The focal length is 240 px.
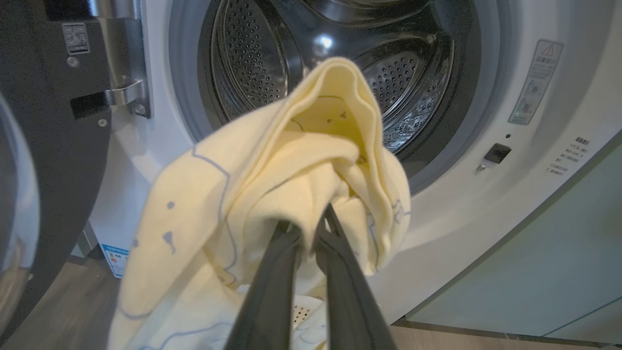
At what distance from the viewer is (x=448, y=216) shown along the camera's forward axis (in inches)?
12.69

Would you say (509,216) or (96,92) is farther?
(509,216)

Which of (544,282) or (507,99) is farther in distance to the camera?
(544,282)

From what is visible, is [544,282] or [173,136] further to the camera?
[544,282]

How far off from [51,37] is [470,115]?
35.5 cm

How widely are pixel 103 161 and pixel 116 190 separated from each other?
0.100 m

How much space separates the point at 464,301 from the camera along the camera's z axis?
45.1cm

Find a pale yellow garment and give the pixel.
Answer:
(271, 175)

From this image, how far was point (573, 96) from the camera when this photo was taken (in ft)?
0.702

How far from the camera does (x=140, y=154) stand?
0.931 ft

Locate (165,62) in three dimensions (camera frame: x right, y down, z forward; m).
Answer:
(-0.142, -0.106, 0.230)

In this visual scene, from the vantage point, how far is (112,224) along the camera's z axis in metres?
0.349

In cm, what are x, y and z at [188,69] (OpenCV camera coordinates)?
(-12.1, -10.0, 23.3)

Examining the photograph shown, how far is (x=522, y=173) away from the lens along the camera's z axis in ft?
0.878

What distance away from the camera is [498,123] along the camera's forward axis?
0.815ft

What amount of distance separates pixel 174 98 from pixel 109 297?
457 mm

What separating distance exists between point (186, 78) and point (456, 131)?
292 mm

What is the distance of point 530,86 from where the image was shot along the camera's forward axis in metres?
0.223
